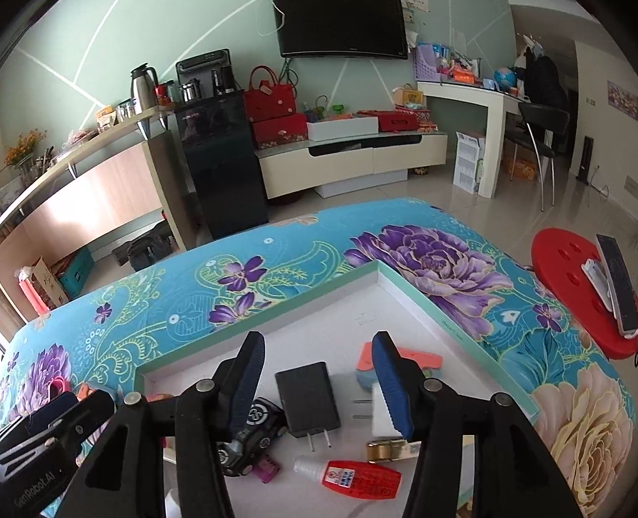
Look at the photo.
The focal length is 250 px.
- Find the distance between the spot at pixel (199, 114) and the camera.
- Approx. 88.6 cm
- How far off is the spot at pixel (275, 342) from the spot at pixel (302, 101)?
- Approx. 154.6 cm
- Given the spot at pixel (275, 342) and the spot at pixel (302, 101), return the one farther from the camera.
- The spot at pixel (302, 101)
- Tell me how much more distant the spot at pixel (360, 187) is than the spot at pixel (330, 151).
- Approx. 23.4 cm
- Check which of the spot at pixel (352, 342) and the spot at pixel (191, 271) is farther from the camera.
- The spot at pixel (191, 271)
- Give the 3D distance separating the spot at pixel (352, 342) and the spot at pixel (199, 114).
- Approx. 111.9 cm
